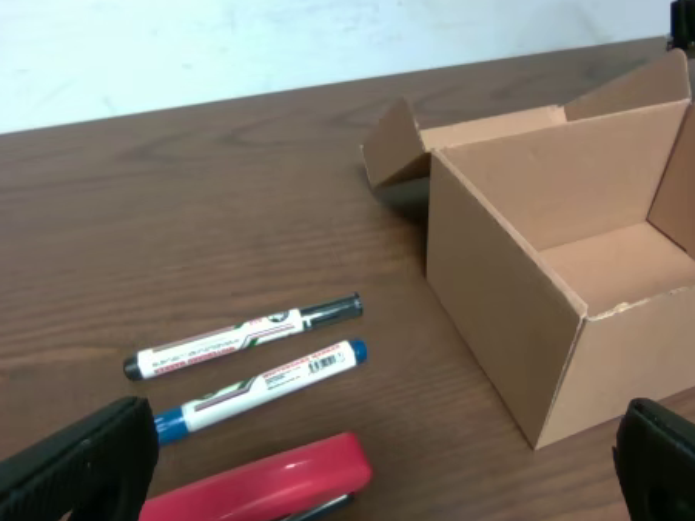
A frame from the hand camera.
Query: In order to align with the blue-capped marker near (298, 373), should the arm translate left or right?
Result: left
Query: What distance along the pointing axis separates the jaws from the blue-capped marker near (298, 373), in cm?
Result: 14.3 centimetres
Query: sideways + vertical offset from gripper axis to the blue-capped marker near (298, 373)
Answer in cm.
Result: 4.5 centimetres left, then 10.8 centimetres down
